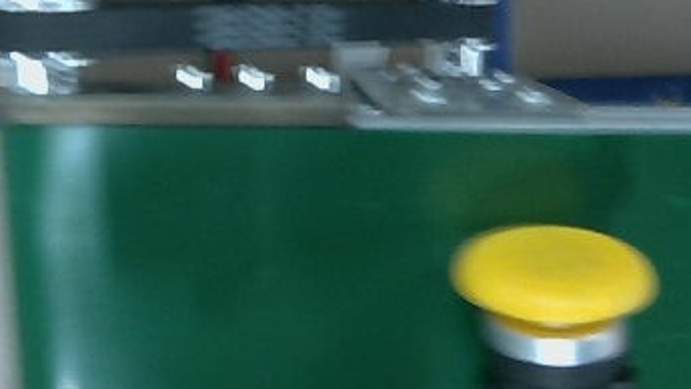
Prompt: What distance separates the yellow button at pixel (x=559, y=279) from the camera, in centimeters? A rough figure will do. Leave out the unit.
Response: 21

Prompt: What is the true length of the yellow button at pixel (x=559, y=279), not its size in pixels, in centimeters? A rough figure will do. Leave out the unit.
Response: 5

